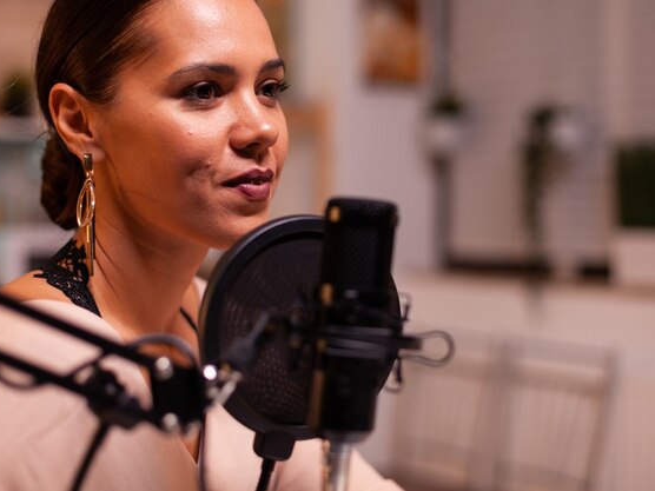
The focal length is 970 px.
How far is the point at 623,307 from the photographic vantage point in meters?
3.25

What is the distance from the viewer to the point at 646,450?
2941 millimetres

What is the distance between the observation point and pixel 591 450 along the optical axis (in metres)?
2.97

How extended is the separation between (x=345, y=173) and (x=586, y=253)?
109 cm

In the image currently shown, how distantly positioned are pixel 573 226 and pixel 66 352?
3.20 m

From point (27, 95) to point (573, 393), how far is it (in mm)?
2045

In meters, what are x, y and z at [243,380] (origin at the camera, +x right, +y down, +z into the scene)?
(-0.06, 0.10, 0.68)

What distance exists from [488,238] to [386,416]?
0.87m

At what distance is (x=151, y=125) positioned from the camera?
0.83 meters

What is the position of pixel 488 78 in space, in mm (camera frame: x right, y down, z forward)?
(680, -708, 4090)

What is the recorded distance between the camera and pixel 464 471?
12.0ft

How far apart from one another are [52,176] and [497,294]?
2897 mm

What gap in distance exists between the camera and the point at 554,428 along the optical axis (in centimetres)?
332

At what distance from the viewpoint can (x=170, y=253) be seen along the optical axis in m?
0.93

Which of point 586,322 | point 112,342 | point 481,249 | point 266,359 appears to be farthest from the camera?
point 481,249

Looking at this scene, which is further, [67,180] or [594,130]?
[594,130]

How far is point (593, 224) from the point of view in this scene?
12.1 feet

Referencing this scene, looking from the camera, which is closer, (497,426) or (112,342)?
(112,342)

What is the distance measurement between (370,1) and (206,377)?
3834 mm

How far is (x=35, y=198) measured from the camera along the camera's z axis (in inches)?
168

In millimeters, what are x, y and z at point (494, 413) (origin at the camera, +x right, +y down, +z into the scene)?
(600, 606, 3480)

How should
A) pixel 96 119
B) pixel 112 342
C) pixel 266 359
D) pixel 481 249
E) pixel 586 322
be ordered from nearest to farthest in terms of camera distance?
pixel 112 342, pixel 266 359, pixel 96 119, pixel 586 322, pixel 481 249

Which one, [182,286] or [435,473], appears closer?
[182,286]
